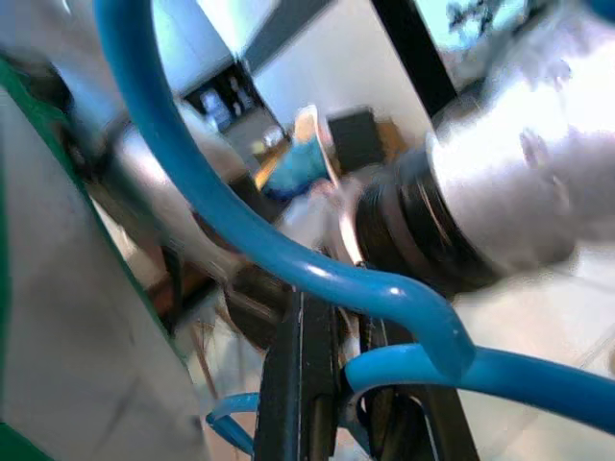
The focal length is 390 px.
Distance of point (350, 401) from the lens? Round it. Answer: Roughly 7 cm
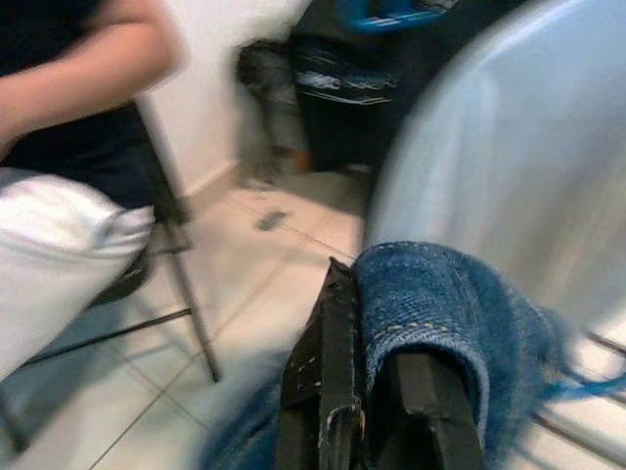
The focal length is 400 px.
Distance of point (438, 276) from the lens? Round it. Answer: Roughly 8 cm
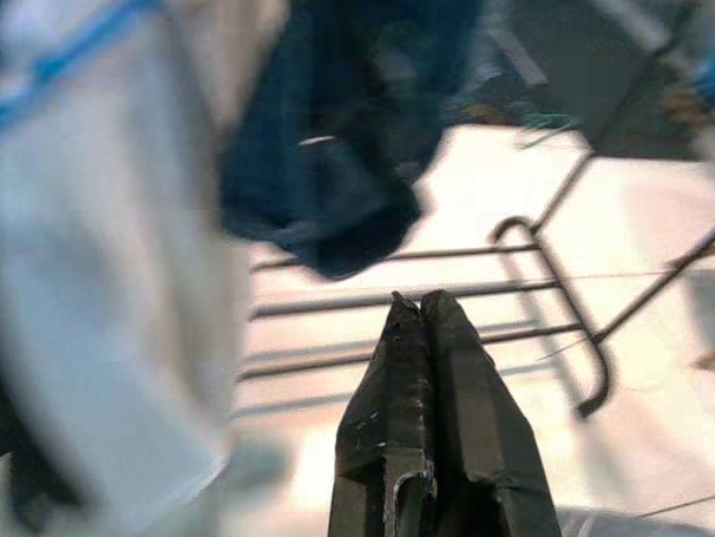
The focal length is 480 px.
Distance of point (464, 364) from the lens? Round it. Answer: Roughly 8 cm
